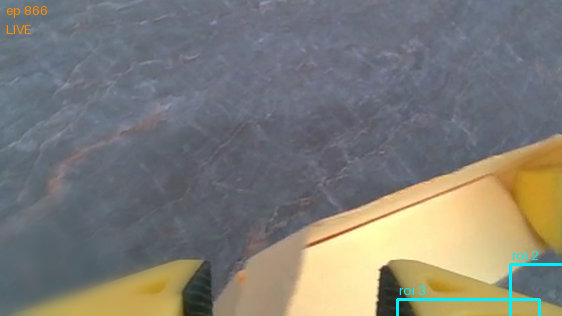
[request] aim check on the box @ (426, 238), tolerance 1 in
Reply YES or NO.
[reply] NO
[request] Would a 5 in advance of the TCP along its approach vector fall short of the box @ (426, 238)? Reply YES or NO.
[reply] NO
